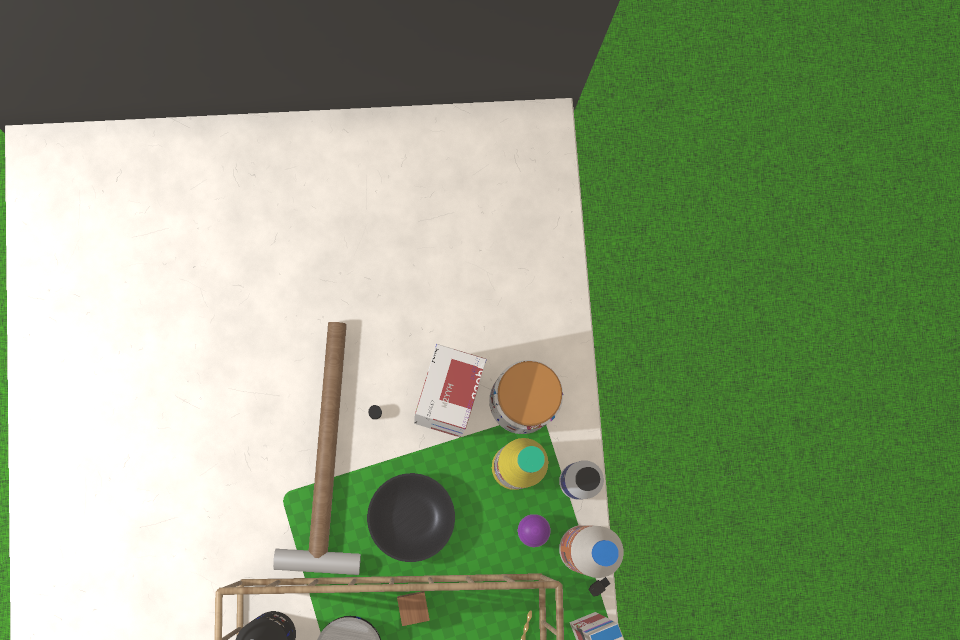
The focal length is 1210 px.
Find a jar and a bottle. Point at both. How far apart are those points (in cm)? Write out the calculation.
Jar: at (526, 397), depth ≈ 151.8 cm
Bottle: at (591, 550), depth ≈ 143.9 cm
Difference across the image ≈ 19.2 cm
Depth difference = 151.8 - 143.9 = 7.9 cm
Total distance = √(difference across the image² + depth difference²) = √(19.2² + 7.9²) = 20.8 cm
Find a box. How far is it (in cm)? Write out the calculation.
Location: (449, 390)
Edges: (424, 383), (474, 398)
Size in pixels = √((474 - 424)² + (398 - 383)²) = 52 px
Actual size ≈ 6.4 cm
Distance = focal length · actual size / size in pixels = 1210 · 6.4 / 52 = 148.9 cm
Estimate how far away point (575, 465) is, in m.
1.550
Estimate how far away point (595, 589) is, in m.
1.592
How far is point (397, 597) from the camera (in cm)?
155.9
